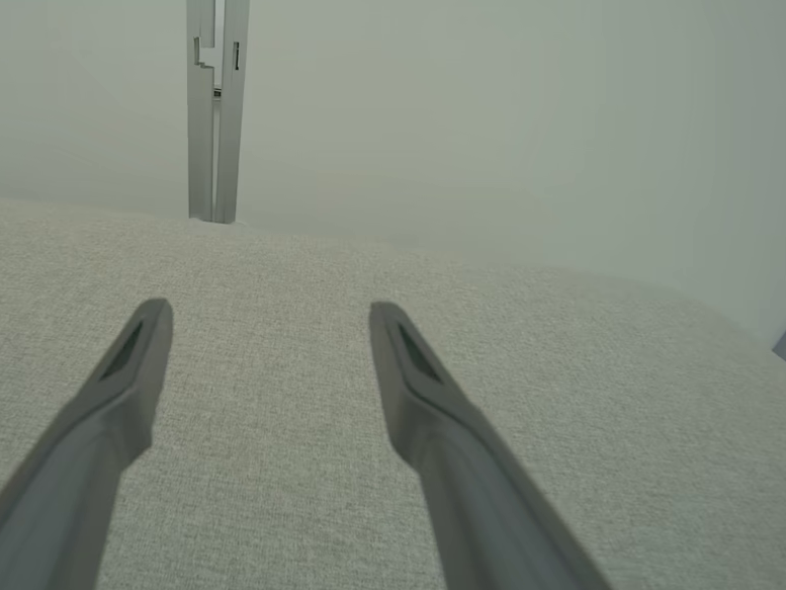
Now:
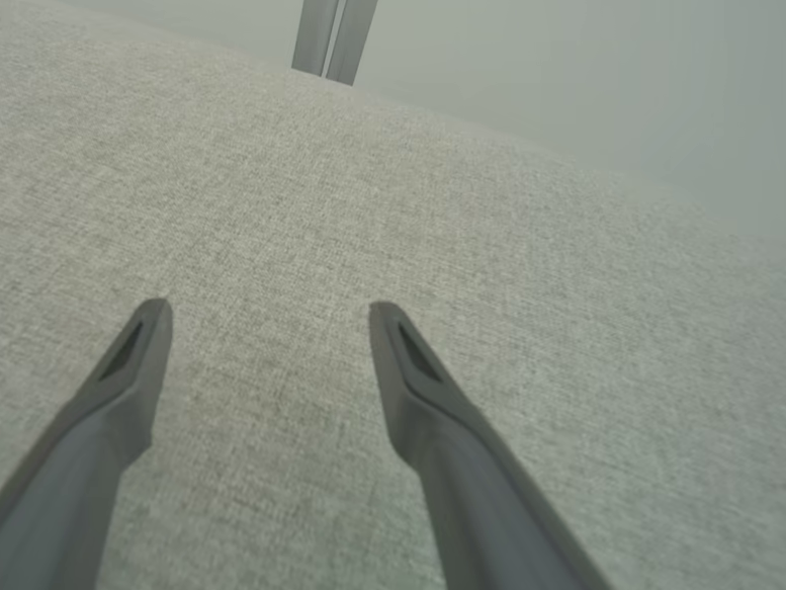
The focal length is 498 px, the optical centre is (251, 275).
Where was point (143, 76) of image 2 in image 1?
[93, 249]
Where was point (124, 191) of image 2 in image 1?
[100, 314]
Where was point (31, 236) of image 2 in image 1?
[62, 342]
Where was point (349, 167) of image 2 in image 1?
[214, 280]
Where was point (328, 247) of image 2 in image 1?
[204, 322]
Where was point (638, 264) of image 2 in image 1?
[364, 301]
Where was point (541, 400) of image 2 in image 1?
[299, 366]
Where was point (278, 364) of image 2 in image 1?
[184, 373]
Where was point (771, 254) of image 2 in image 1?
[451, 281]
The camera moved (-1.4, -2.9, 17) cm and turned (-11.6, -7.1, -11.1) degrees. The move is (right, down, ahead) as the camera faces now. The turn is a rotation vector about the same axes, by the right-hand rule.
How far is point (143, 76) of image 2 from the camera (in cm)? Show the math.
Match in image 1: (93, 249)
Lens distortion: small
Without the rotation = (93, 249) rotated by (11.6, 7.1, 11.1) degrees = (172, 124)
Shift in y = 124 − 76 = 48 px
Pixels from centre = 124 − 275 = -151 px
Depth = (focal length × move down − pixels from centre × move ahead) / shift = (498 × (-2.9) − (-151) × 17) / 48 = (-1444.2 − (-2567)) / 48 = 1122.8 / 48 = 23.4 cm
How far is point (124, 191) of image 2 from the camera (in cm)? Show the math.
Match in image 1: (100, 314)
Lens distortion: small
Without the rotation = (100, 314) rotated by (11.6, 7.1, 11.1) degrees = (169, 190)
Shift in x = 169 − 124 = 45 px
Pixels from centre = 169 − 251 = -82 px
Depth = (focal length × move right − pixels from centre × move ahead) / shift = (498 × (-1.4) − (-82) × 17) / 45 = (-697.2 − (-1394)) / 45 = 696.8 / 45 = 15.5 cm
